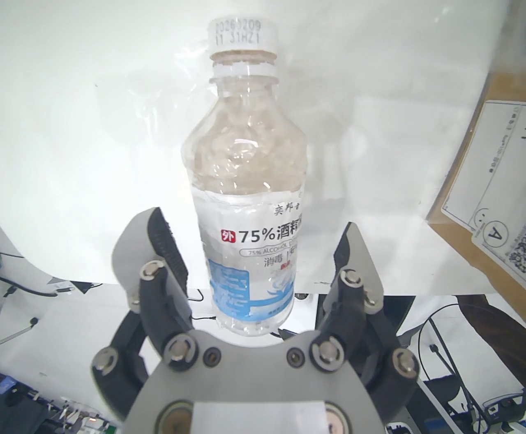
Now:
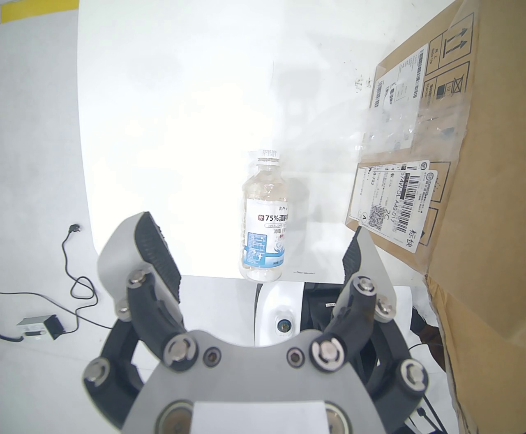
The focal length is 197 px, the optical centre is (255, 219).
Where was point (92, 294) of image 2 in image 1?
hidden
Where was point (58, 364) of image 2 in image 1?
[93, 310]
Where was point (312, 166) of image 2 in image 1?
[368, 77]
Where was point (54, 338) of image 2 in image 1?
[81, 291]
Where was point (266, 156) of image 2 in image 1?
[232, 46]
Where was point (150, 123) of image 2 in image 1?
out of view
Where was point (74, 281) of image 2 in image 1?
hidden
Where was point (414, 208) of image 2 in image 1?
out of view
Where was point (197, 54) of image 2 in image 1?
out of view
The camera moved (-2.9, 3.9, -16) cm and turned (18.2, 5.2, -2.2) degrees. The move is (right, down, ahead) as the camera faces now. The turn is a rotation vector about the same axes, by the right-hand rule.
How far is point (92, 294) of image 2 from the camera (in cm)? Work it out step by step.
Match in image 1: hidden, so can't triangulate
Depth by eye ≈ 101.0 cm
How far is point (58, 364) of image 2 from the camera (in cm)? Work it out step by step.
Match in image 1: (93, 310)
Lens distortion: too large to triangulate
Depth by eye ≈ 111.6 cm
